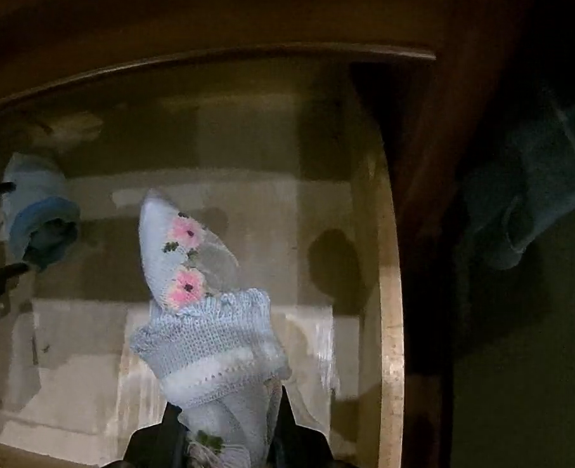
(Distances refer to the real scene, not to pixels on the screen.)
distance from point (3,53) to point (138,413)?
Answer:
The actual distance between point (3,53) and point (138,413) is close to 20.8 centimeters.
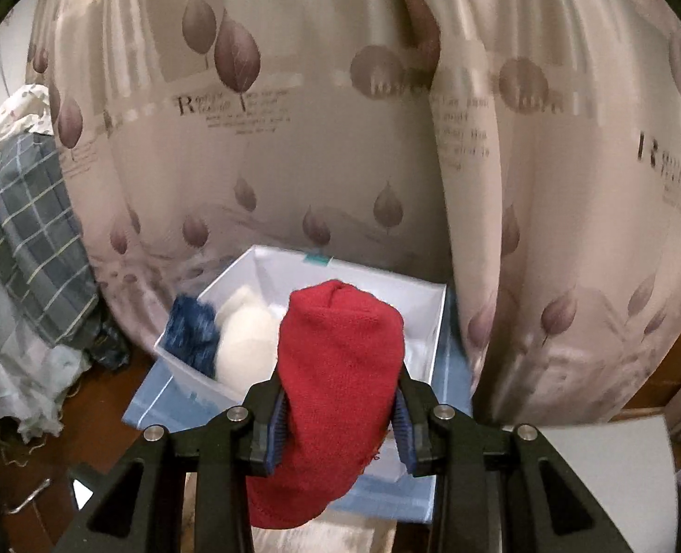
distance from point (270,184) to point (348,196)?
Answer:
The actual distance between point (270,184) and point (348,196) is close to 15.3 centimeters.
